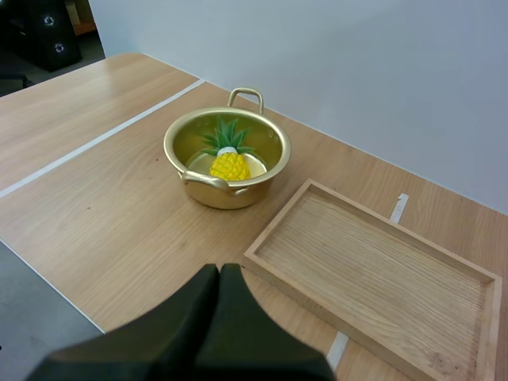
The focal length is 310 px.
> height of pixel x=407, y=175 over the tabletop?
approx. 0 millimeters
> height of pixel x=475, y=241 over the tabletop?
approx. 0 millimeters
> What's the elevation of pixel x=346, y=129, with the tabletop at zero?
approx. 26 millimeters
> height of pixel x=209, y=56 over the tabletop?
approx. 58 millimeters
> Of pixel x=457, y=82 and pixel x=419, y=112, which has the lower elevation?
pixel x=419, y=112
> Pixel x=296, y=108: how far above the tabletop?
approx. 26 millimeters
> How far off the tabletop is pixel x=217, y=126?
approx. 51 millimeters
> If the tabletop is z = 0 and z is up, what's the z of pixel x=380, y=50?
approx. 165 millimeters
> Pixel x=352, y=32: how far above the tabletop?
approx. 177 millimeters
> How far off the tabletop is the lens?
approx. 326 millimeters
